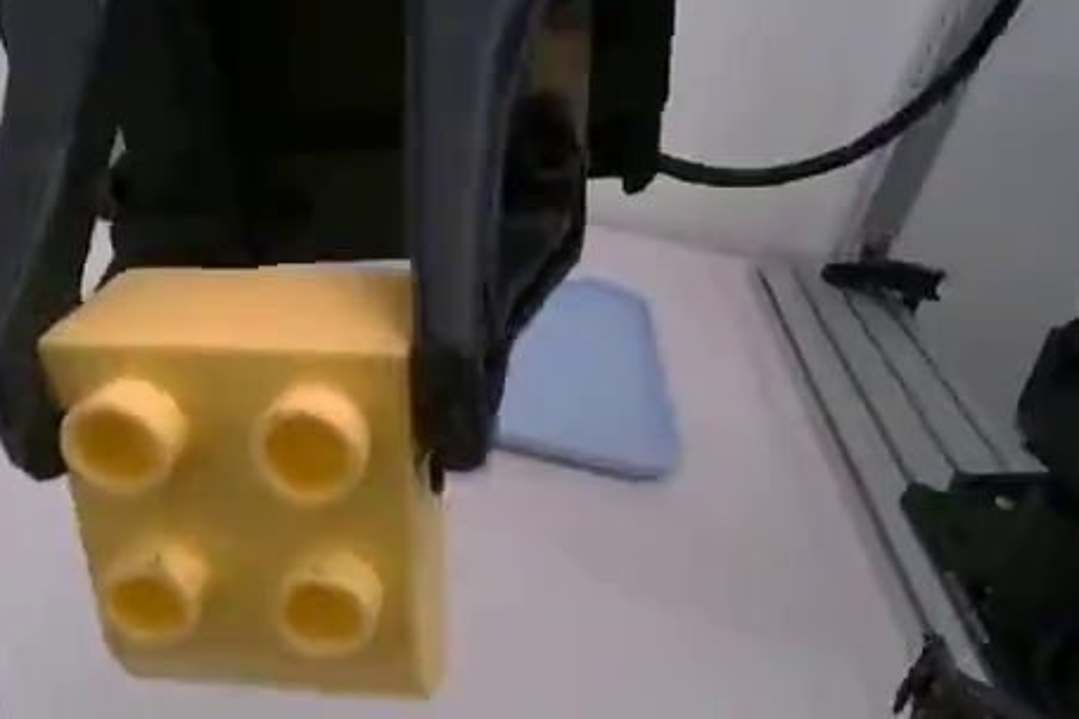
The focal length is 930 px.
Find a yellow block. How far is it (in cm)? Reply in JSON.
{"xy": [257, 508], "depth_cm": 7.9}
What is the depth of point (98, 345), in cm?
7.6
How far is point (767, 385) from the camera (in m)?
0.73
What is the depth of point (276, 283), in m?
0.09
